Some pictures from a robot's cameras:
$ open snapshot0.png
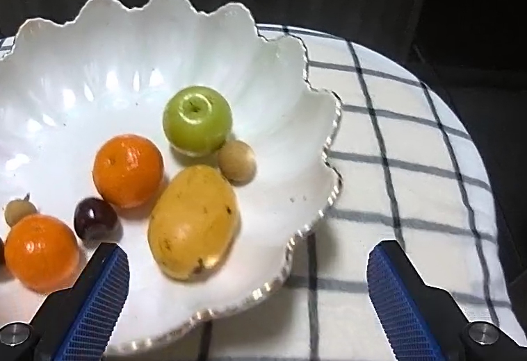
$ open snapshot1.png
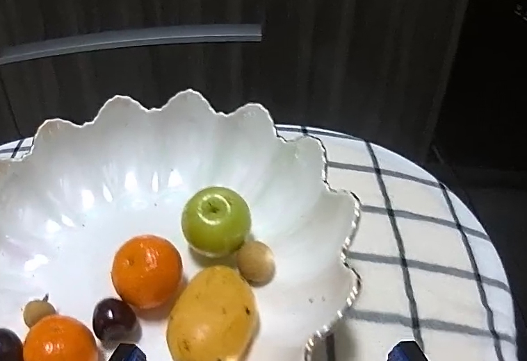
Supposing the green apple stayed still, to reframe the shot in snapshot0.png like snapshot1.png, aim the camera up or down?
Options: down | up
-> up
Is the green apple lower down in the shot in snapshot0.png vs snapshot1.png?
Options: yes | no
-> no
